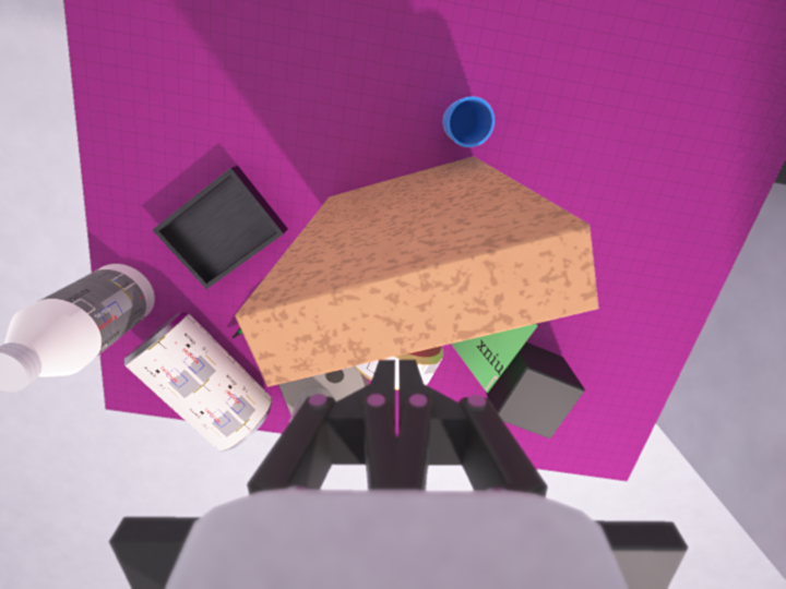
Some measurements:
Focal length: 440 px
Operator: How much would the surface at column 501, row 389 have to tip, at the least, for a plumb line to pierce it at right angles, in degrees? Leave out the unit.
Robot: 90
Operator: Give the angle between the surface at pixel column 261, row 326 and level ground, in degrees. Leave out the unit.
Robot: 0
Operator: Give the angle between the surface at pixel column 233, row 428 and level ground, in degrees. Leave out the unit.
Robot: 21
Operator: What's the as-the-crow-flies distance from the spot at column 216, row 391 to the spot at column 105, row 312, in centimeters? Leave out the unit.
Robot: 10.8
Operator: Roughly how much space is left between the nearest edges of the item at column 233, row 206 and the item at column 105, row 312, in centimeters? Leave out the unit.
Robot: 4.9
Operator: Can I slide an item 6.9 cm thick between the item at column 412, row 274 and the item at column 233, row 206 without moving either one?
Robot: No.
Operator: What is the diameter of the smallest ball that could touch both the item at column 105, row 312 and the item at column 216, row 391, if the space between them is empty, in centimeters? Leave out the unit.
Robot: 1.5
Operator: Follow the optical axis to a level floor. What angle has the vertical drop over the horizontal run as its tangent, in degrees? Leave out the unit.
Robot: 67
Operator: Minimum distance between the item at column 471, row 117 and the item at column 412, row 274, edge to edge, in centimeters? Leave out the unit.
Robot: 1.3
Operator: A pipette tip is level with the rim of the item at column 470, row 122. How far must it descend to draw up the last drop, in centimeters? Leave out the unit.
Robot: 5.2
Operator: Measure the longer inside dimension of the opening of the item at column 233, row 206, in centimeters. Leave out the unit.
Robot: 8.1
